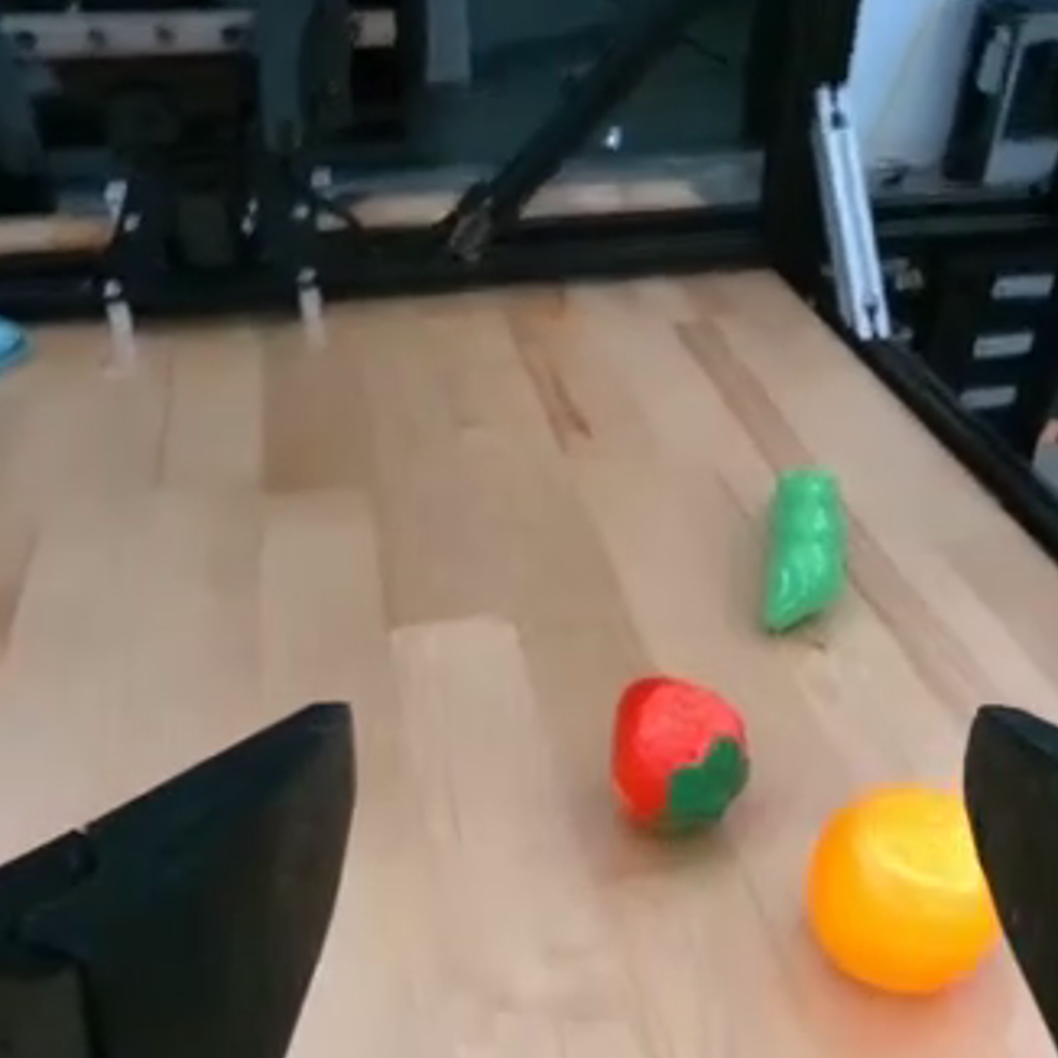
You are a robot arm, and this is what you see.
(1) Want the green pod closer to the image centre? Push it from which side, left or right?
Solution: Right
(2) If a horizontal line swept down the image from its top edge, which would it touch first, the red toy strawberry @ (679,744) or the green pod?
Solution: The green pod
